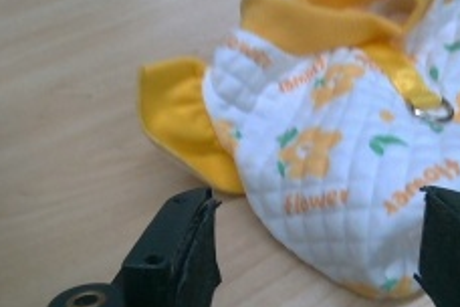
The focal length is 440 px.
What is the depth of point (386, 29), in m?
0.230
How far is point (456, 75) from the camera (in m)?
0.222
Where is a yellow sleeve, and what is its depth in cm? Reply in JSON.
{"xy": [174, 118], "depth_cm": 20.3}
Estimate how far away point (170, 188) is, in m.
0.220
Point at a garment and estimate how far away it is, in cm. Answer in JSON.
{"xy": [287, 122], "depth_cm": 20.6}
